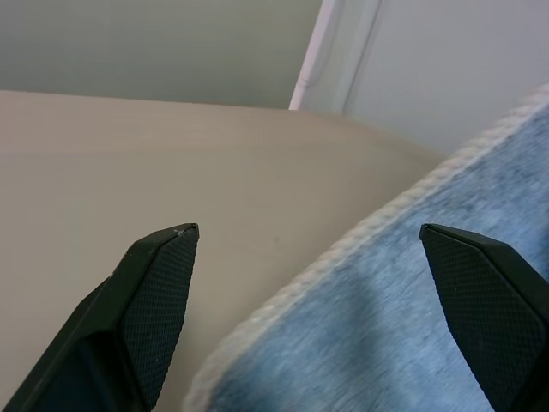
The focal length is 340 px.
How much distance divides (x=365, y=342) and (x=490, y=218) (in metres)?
0.07

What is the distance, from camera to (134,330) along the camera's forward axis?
63 mm

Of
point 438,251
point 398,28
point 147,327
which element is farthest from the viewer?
point 398,28

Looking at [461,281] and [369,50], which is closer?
[461,281]

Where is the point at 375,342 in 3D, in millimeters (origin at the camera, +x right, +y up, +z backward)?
(33, -45, -111)

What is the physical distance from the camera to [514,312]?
0.07 m

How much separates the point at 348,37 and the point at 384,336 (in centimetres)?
89.9

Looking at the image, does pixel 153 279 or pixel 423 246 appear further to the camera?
pixel 423 246

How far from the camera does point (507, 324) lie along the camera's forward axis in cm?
6.7

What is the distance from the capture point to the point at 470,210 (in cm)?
12.1

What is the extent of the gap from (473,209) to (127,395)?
0.394 feet

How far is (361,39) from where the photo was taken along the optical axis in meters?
0.84

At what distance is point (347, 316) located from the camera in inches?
4.37

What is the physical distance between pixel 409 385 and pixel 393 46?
864mm

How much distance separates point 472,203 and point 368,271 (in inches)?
1.83

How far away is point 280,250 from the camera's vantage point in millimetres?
243

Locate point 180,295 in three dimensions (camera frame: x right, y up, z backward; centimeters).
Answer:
(-2.4, -2.3, -8.8)

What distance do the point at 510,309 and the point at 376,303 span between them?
51 millimetres

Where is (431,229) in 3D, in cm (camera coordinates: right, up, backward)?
(4.7, -0.7, -10.1)

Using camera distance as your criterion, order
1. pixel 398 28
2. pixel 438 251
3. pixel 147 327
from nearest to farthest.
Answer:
pixel 147 327 → pixel 438 251 → pixel 398 28

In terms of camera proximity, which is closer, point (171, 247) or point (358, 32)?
point (171, 247)

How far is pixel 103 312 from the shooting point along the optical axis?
0.197ft

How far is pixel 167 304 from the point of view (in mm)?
79
